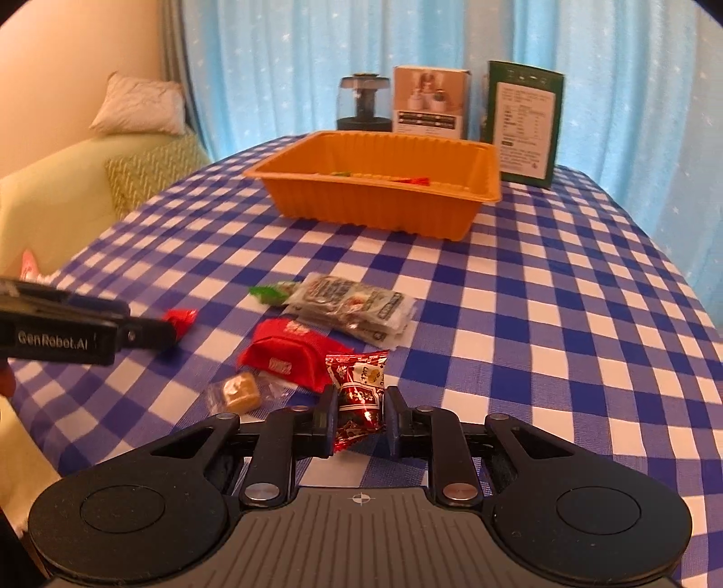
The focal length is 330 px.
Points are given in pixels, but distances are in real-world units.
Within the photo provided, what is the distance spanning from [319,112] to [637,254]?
1032 mm

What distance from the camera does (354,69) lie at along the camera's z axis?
824mm

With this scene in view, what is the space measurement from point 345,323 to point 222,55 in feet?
4.70

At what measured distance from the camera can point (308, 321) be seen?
9.34 inches

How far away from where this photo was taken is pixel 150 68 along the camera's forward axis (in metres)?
1.13

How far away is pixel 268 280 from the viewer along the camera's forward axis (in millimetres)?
290

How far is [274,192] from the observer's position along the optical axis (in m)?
0.36

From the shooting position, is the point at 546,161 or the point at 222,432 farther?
the point at 546,161

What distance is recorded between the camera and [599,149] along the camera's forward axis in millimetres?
591

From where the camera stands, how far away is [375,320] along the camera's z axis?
216 mm

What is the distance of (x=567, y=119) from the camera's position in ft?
1.94

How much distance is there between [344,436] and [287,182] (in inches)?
11.48

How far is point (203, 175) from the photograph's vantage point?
1.834 feet

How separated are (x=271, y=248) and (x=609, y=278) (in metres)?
0.36

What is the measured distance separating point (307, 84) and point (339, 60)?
0.522 ft

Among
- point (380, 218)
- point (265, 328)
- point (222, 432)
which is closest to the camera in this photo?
point (222, 432)

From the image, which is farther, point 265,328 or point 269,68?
point 269,68

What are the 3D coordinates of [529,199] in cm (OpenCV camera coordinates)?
(24.3, -16.3, 42.4)

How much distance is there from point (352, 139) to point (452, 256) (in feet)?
0.91

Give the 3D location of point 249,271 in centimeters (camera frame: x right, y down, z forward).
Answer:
(-10.3, -3.8, 30.0)

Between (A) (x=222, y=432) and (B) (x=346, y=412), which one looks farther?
(B) (x=346, y=412)

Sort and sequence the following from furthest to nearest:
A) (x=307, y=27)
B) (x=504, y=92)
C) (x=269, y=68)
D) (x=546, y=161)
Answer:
(x=269, y=68)
(x=307, y=27)
(x=546, y=161)
(x=504, y=92)

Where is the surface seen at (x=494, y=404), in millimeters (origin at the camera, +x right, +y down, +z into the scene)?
(79, 54, 184)
